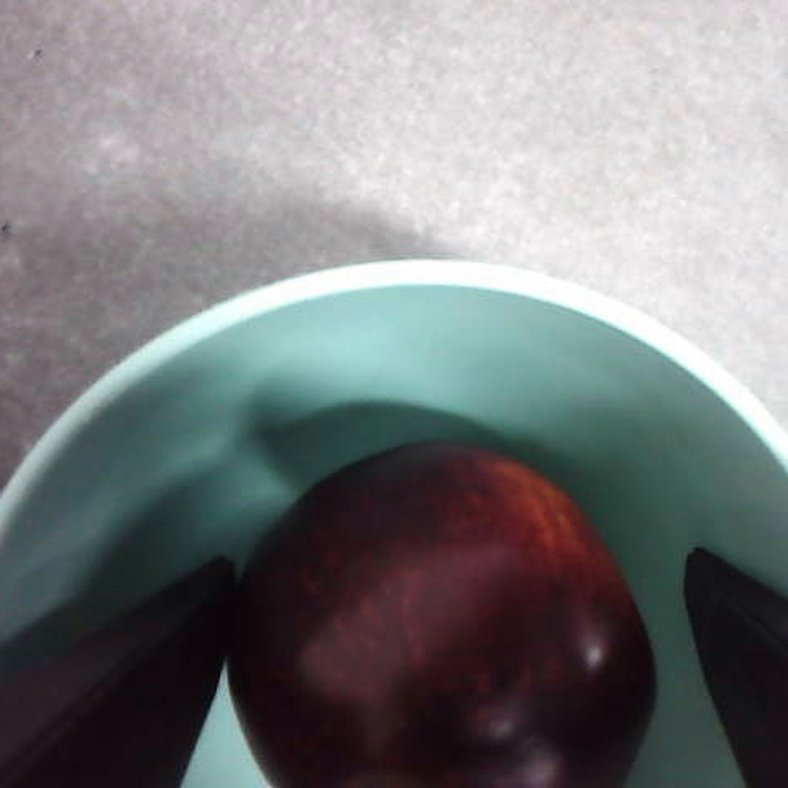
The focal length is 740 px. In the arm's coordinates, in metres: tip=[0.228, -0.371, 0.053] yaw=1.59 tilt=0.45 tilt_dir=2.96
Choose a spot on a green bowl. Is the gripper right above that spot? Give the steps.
Green bowl: at (421, 353)
Spot straight below the gripper: (469, 574)
Error right in the image ≈ -0.008 m
Error up in the image ≈ 0.036 m
Image right, in the arm's axes = (cos(yaw), sin(yaw)) = (cos(1.59), sin(1.59)) = (-0.019, 1.000)
Image up, in the arm's axes = (-sin(yaw), cos(yaw)) = (-1.000, -0.019)
Move = error right × image right + error up × image up = -0.008 × (-0.019, 1.000) + 0.036 × (-1.000, -0.019) = (-0.036, -0.009) m
New position = tip + move = (0.228, -0.371) + (-0.036, -0.009) = (0.192, -0.380) m
Distance to move = √((-0.036)² + (-0.009)²) = 0.037 m
Lined up (within 0.02 m)? 0.037 ≥ 0.02, so no
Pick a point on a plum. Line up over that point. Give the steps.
Plum: at (444, 614)
Spot straight below the gripper: (469, 574)
Error right in the image ≈ -0.006 m
Error up in the image ≈ -0.001 m
Image right, in the arm's axes = (cos(yaw), sin(yaw)) = (cos(1.59), sin(1.59)) = (-0.019, 1.000)
Image up, in the arm's axes = (-sin(yaw), cos(yaw)) = (-1.000, -0.019)
Move = error right × image right + error up × image up = -0.006 × (-0.019, 1.000) + (-0.001) × (-1.000, -0.019) = (0.001, -0.006) m
New position = tip + move = (0.228, -0.371) + (0.001, -0.006) = (0.229, -0.377) m
Distance to move = √(0.001² + (-0.006)²) = 0.006 m
Lined up before moving (within 0.02 m)? 0.006 < 0.02, so yes
